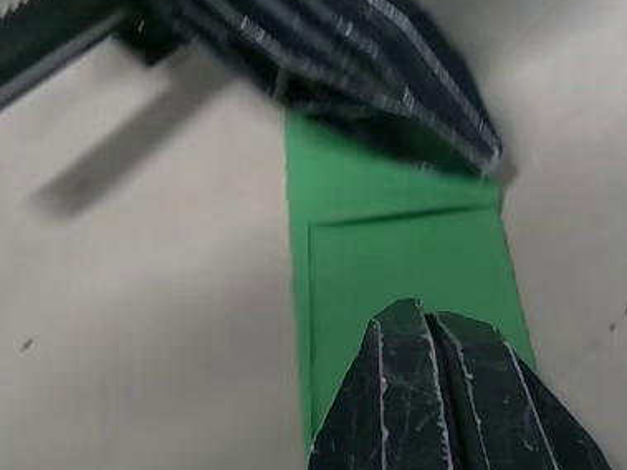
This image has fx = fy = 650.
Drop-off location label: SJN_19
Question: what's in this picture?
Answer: A wrist camera view of dark gripper fingers and a dark striped piece of fabric over flat green material on a pale surface.

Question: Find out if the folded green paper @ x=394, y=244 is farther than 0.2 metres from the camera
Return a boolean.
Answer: false

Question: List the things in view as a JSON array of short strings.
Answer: ["green flat sheets", "dark striped fabric", "dark gripper fingers with pale lines", "pale surface"]

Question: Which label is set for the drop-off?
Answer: SJN_19

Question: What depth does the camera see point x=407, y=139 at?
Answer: 0.121 metres

